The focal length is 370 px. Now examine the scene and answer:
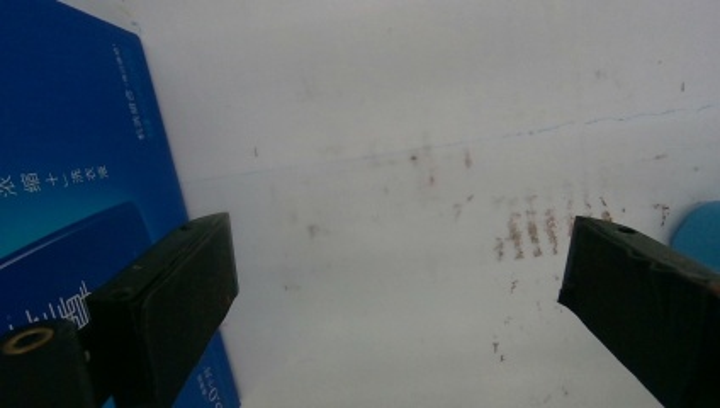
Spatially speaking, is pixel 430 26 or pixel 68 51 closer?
pixel 68 51

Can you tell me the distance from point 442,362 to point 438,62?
0.630 feet

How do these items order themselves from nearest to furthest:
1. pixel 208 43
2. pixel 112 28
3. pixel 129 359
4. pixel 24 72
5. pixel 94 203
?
pixel 129 359
pixel 24 72
pixel 94 203
pixel 112 28
pixel 208 43

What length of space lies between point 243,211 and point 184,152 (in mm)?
50

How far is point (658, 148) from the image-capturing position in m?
0.21

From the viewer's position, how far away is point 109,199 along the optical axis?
164mm

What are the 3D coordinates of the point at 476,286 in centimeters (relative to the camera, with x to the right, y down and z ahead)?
(7.4, 5.2, 23.6)

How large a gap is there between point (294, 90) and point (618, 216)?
0.688 feet

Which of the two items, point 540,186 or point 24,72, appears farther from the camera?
point 540,186

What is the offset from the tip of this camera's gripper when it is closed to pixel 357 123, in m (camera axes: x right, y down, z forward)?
(-0.011, -0.055, 0.103)

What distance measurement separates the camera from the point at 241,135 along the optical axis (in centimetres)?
22.1

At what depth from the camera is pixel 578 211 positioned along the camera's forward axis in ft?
0.73

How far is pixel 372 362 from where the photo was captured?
250mm

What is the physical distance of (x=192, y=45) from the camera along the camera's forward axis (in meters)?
0.21

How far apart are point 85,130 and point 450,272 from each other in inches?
8.10

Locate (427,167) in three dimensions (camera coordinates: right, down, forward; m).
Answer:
(0.040, -0.022, 0.221)

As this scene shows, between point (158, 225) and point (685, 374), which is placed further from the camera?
point (158, 225)

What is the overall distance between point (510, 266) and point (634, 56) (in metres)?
0.14

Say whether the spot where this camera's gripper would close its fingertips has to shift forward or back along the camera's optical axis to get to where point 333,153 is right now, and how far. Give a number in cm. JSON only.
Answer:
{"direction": "forward", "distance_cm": 10.7}

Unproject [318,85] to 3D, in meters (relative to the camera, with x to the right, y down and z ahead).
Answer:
(-0.024, -0.069, 0.213)

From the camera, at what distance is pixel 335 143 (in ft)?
0.72

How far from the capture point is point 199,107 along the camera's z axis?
0.22 m

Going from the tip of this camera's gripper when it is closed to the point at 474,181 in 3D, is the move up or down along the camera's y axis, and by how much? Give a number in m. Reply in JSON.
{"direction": "up", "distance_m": 0.021}

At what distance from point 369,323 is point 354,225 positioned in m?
0.07

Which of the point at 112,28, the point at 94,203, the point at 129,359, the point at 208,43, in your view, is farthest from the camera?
the point at 208,43

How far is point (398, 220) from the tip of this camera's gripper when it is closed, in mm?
116

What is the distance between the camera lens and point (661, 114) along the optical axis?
210mm
